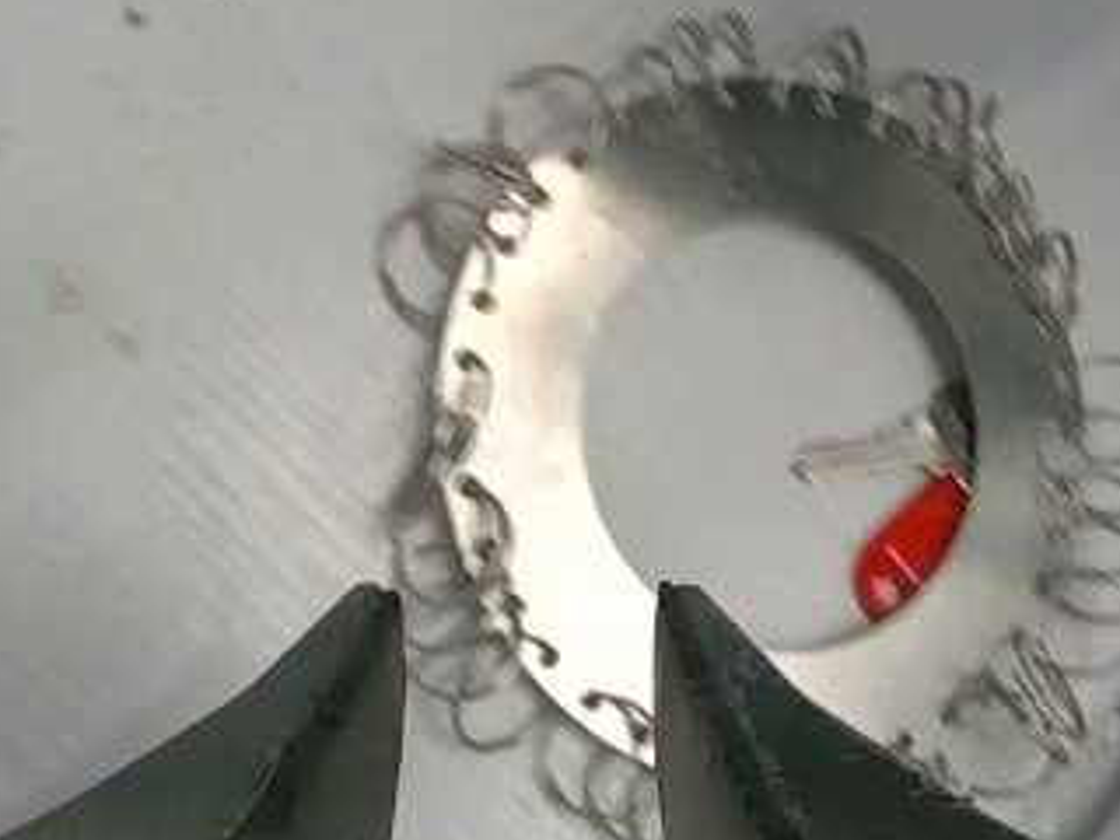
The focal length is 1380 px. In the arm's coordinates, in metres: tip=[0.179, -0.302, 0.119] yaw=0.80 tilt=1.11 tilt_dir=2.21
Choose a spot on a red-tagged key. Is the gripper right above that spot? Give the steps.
Red-tagged key: pixel (901, 558)
Spot straight below the gripper: (358, 654)
Error right in the image ≈ 0.111 m
Error up in the image ≈ 0.022 m
Image right, in the arm's axes = (cos(yaw), sin(yaw)) = (cos(0.80), sin(0.80)) = (0.697, 0.717)
Image up, in the arm's axes = (-sin(yaw), cos(yaw)) = (-0.717, 0.697)
Move = error right * image right + error up * image up = 0.111 * (0.697, 0.717) + 0.022 * (-0.717, 0.697) = (0.062, 0.095) m
Target = tip + move = (0.179, -0.302) + (0.062, 0.095) = (0.241, -0.207) m
Distance to move = sqrt(0.062^2 + 0.095^2) = 0.113 m
Lined up (within 0.02 m)? 0.113 >= 0.02, so no
